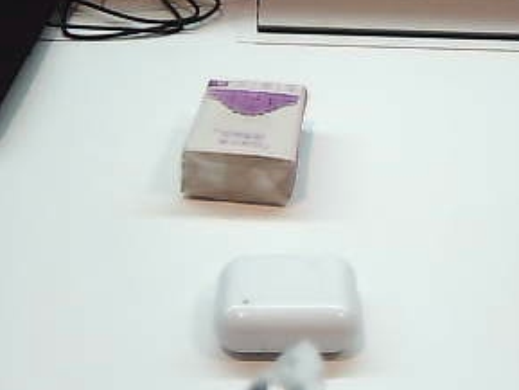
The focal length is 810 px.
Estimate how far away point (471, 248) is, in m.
0.375
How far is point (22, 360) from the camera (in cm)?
29.9
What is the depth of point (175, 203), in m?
0.386
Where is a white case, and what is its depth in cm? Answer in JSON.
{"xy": [286, 302], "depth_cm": 31.4}
